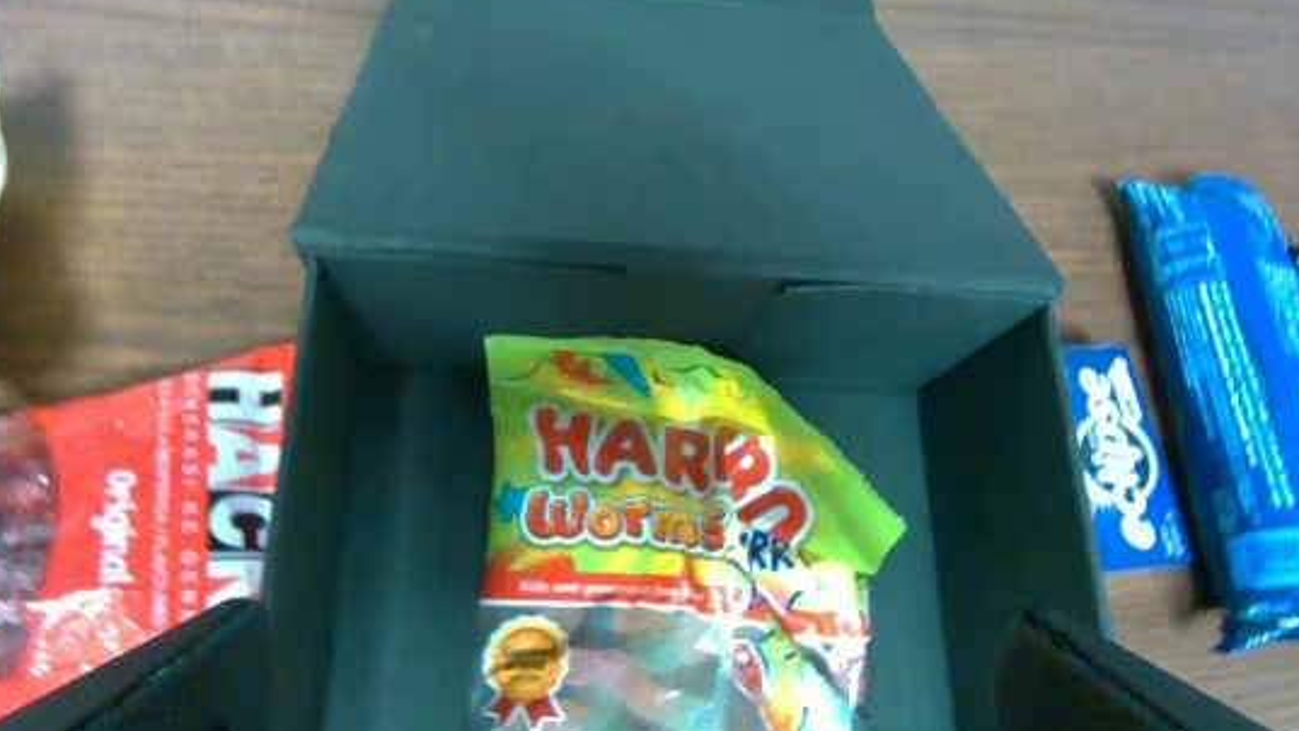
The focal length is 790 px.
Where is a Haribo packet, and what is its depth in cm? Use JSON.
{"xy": [693, 536], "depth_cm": 22.6}
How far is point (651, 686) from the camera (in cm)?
21.4
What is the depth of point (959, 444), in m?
0.260
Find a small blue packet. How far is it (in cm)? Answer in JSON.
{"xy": [1268, 485], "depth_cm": 25.3}
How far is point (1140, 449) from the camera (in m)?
0.266
